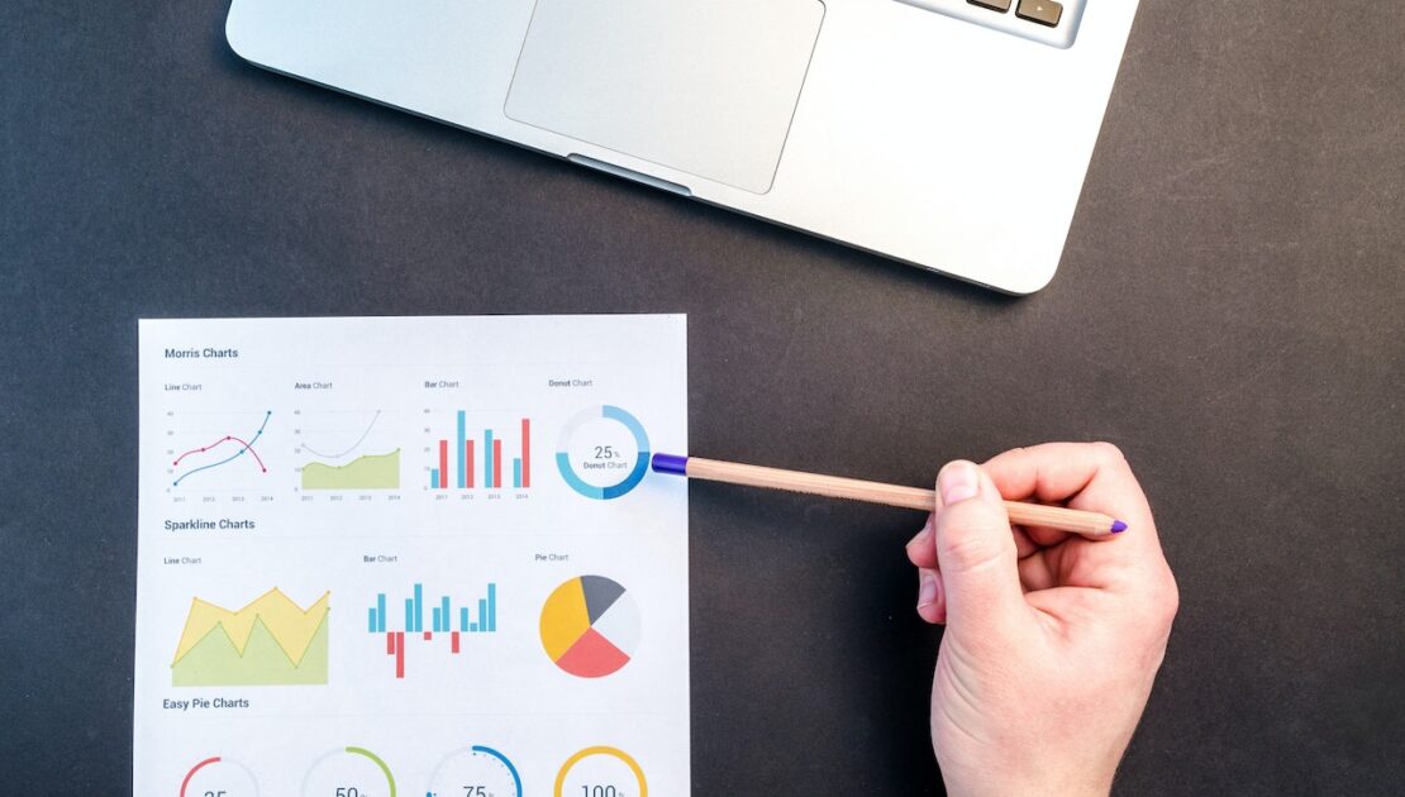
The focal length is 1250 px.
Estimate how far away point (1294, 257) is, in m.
0.499
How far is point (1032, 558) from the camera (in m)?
0.489
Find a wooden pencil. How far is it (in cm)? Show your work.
Location: (876, 491)
Edges: (652, 462), (1124, 529)
Size in pixels = √((1124 - 652)² + (529 - 462)²) = 477 px
Actual size ≈ 17.7 cm
Depth = focal length × actual size / size in pixels = 1250 × 17.7 / 477 = 46.4 cm
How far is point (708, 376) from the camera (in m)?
0.501
